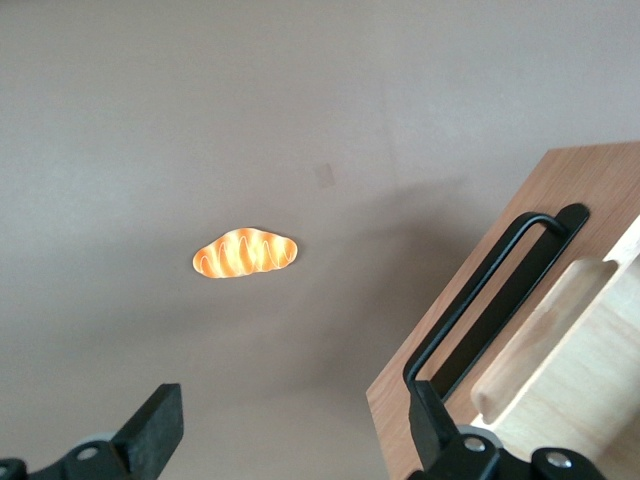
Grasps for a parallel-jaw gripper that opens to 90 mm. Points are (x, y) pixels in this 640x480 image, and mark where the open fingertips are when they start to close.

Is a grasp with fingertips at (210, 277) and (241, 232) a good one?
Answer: No

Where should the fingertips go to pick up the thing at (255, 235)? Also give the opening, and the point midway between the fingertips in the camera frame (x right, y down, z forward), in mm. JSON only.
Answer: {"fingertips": [[240, 220], [252, 278]], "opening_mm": 82, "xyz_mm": [-103, 6, 524]}

